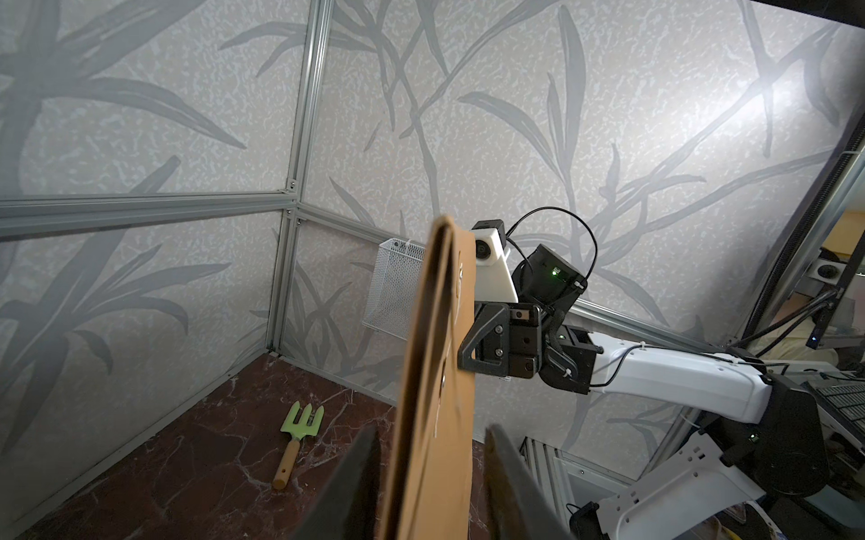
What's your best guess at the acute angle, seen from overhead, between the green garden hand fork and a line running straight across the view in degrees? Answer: 85
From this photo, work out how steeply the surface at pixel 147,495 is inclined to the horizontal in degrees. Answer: 0
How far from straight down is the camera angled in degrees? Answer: 73
